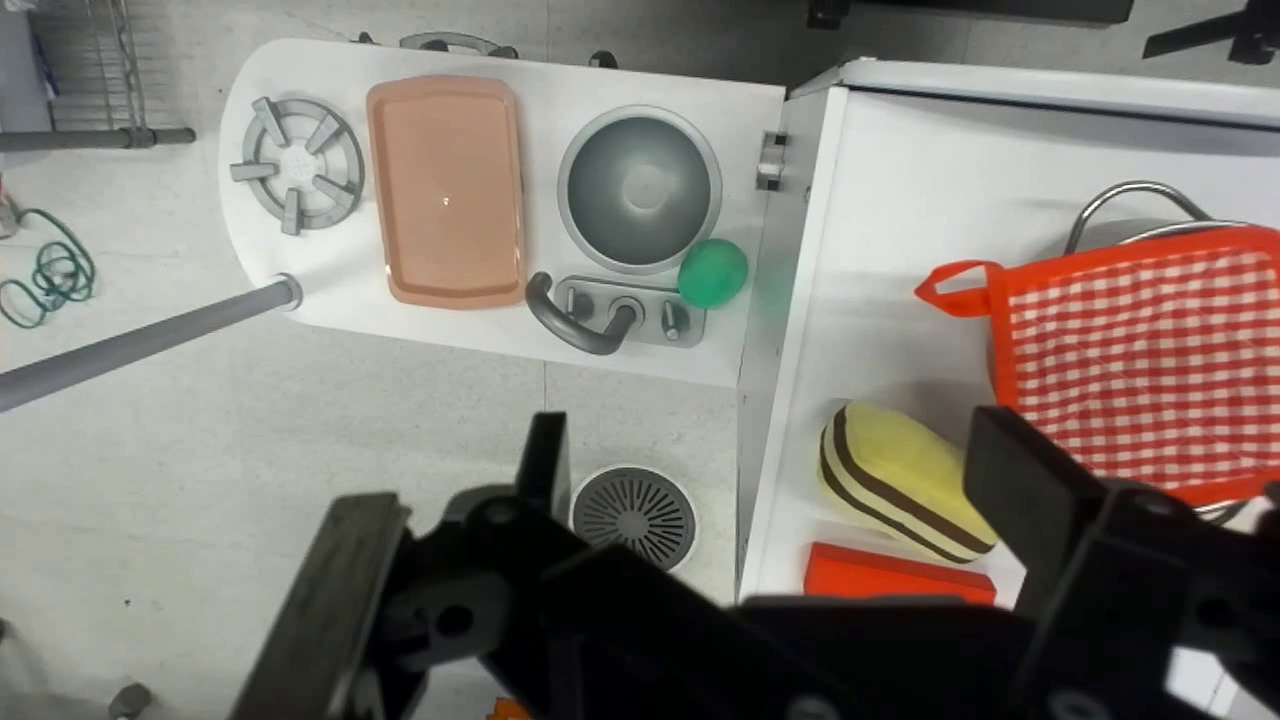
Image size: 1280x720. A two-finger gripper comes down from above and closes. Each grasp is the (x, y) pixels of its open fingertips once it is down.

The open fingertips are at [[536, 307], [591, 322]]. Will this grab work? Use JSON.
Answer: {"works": false, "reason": "too_narrow"}

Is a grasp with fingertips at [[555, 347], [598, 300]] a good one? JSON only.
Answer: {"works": true}

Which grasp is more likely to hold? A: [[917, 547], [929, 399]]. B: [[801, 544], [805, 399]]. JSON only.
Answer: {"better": "A", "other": "slips"}

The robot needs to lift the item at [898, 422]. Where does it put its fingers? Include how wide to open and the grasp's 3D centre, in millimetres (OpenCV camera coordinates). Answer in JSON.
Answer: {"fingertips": [[868, 532], [933, 401]], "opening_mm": 76, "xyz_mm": [127, 53, 354]}

